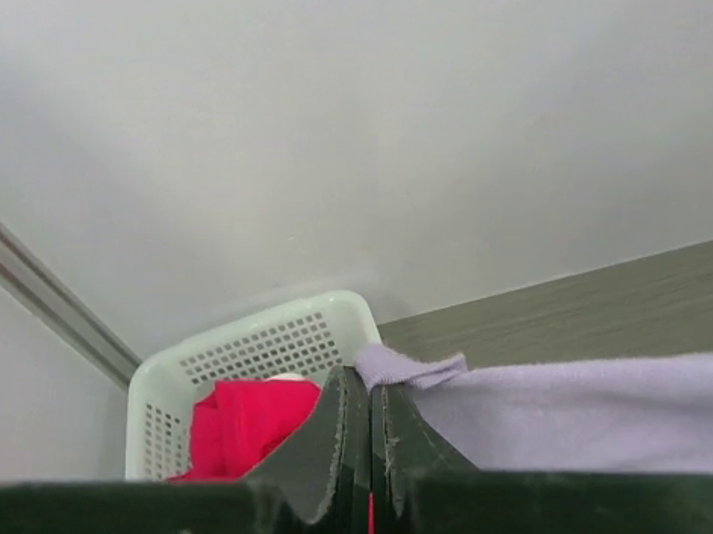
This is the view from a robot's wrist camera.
> Tell me how far into the scene the point at x=538, y=8 sits, measured from the camera.
Looks like 0.457 m.
> If I'm looking through this camera, how far away is the point at x=401, y=105?
0.506 m.
> quick check: the point at x=161, y=519 or the point at x=433, y=230 closer to cam?
It looks like the point at x=161, y=519 is nearer.
> At what distance from the camera does the point at x=341, y=214 appear?
Maybe 0.590 m.
> Guess how far the point at x=167, y=291 is from the lens.
Roughly 0.641 m.
> How far off is the point at x=500, y=345 from whoever took this picture?
0.664 m.
